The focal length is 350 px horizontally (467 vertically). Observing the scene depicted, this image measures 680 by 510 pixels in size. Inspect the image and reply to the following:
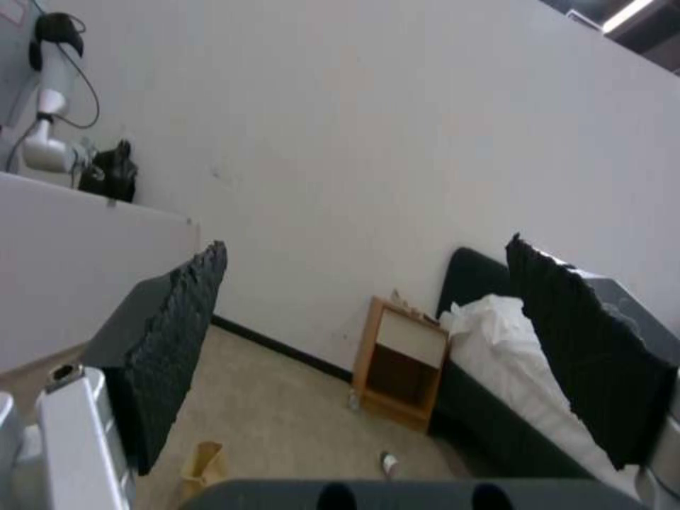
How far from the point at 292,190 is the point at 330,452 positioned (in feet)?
3.81

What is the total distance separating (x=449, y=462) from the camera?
160.7 centimetres

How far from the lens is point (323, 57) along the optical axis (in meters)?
2.02

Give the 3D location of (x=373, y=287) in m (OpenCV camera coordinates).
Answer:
(0.192, 0.142, 2.097)

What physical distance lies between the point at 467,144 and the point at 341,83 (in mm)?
817

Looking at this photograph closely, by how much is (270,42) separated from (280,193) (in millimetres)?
658

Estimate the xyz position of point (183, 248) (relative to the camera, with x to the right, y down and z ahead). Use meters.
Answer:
(-0.848, -0.031, 1.837)

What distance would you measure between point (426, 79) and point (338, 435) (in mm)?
1594

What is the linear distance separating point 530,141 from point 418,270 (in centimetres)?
93.1

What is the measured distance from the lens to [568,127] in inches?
85.49

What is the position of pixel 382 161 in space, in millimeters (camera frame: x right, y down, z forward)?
(242, -430, 2079)

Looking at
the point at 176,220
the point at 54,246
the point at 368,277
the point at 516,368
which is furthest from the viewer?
the point at 368,277

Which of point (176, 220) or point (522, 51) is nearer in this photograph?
point (176, 220)

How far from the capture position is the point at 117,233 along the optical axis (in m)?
1.22

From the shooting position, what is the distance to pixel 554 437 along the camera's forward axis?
1063 mm

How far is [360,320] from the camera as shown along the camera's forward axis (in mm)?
2090

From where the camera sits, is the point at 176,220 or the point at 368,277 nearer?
the point at 176,220

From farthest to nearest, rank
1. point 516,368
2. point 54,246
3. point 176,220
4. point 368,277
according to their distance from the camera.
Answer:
1. point 368,277
2. point 176,220
3. point 516,368
4. point 54,246

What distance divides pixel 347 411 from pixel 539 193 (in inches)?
62.30

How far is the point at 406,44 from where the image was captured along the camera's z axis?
205.7 centimetres

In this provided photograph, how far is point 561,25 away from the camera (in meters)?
2.13

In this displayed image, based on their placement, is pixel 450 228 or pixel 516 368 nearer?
pixel 516 368

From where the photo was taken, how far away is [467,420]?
1.54 metres
